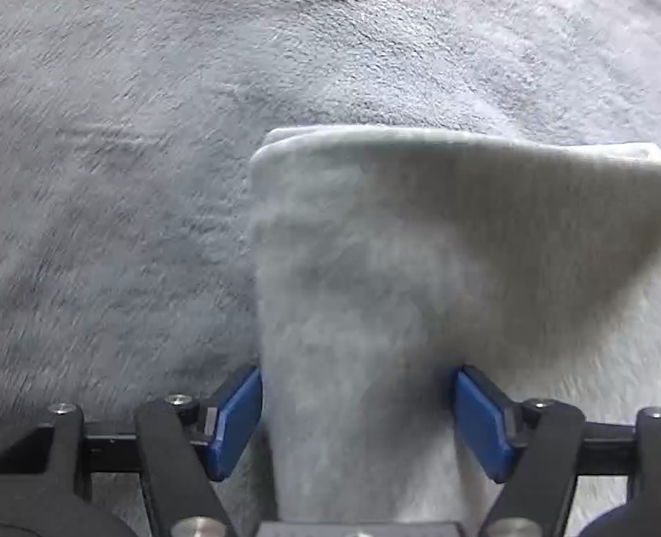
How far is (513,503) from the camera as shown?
66 mm

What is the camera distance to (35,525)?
0.192 ft

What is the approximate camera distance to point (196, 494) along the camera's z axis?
70 millimetres

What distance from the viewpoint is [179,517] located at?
65 mm

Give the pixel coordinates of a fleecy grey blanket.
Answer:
(67, 84)

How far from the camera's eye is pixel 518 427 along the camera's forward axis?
0.095 meters

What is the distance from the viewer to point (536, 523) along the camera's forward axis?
0.061 metres

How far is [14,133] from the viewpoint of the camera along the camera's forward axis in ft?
0.431

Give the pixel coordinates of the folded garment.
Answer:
(467, 277)
